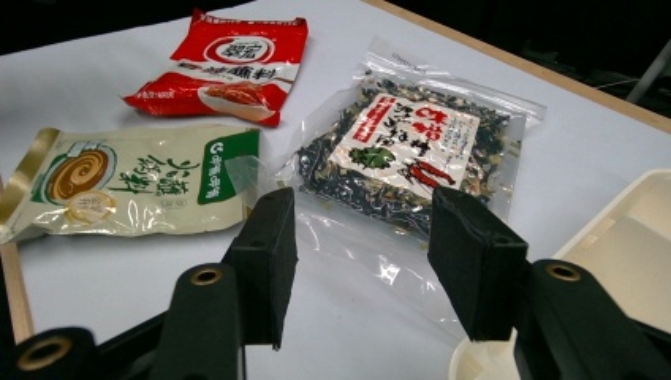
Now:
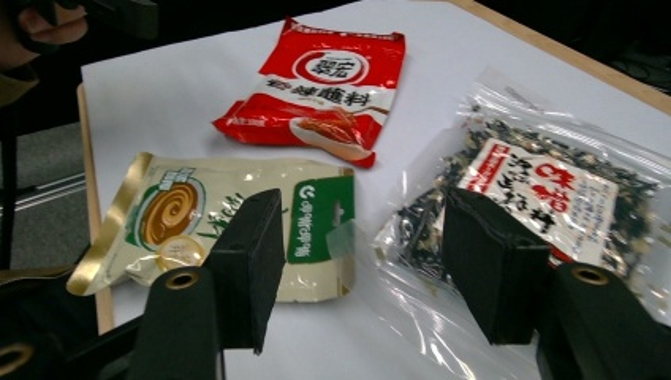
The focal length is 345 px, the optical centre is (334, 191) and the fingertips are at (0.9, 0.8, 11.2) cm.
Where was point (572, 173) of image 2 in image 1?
[445, 113]
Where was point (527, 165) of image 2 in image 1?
[409, 109]
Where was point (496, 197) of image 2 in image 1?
[381, 133]
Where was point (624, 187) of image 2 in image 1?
[485, 120]
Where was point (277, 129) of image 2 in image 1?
[187, 99]
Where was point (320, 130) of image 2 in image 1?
[226, 96]
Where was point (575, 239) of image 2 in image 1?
[445, 158]
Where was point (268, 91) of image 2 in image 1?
[178, 70]
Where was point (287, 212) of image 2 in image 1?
[199, 166]
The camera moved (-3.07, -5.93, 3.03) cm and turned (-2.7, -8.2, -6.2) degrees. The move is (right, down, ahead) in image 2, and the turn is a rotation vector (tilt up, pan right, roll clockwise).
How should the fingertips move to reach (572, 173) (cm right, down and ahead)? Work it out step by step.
In image 1: (445, 113)
Lens distortion: small
With the camera's turn undone = (445, 113) rotated by (2.7, 8.2, 6.2) degrees = (514, 107)
Shift in y = 107 - 173 = -66 px
Pixels from centre = 107 - 191 = -84 px
Depth = (focal length * move down - pixels from centre * move ahead) / shift = (345 * (-5.93) - (-84) * 3.03) / (-66) = (-2045.85 - (-254.52)) / (-66) = -1791.33 / (-66) = 27.1 cm
Right of the camera: about 18.9 cm
Down from the camera: about -1.4 cm
From the fingertips = (right, down, depth) - fingertips = (18.9, -1.4, 27.1) - (0.9, 0.8, 11.2) = (18.0, -2.2, 15.9) cm
Is that point where the fingertips would close? no
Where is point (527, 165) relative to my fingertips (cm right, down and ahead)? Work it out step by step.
In image 1: (409, 109)
Lens distortion: small
With the camera's turn undone = (409, 109) rotated by (2.7, 8.2, 6.2) degrees = (474, 99)
Shift in y = 99 - 165 = -66 px
Pixels from centre = 99 - 191 = -92 px
Depth = (focal length * move down - pixels from centre * move ahead) / shift = (345 * (-5.93) - (-92) * 3.03) / (-66) = (-2045.85 - (-278.76)) / (-66) = -1767.09 / (-66) = 26.8 cm
Right of the camera: about 15.2 cm
Down from the camera: about -2.0 cm
From the fingertips = (right, down, depth) - fingertips = (15.2, -2.0, 26.8) - (0.9, 0.8, 11.2) = (14.3, -2.8, 15.6) cm
Is that point where the fingertips would close? no
